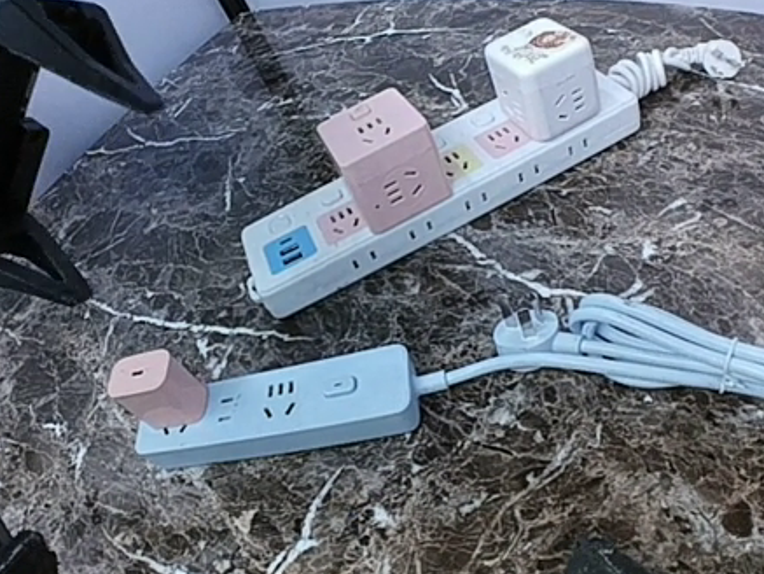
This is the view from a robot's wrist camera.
<question>If a scanner bar swept this photo starting at its right side, which would it pass over later, the pink cube at <380, 140> or the white cube at <542, 65>?</question>
<answer>The pink cube.</answer>
<question>Suppose the pink cube at <380, 140> stays put and the plug at <527, 331> is blown toward it. Would the plug at <527, 331> drift to the right in the photo?</question>
<answer>No.</answer>
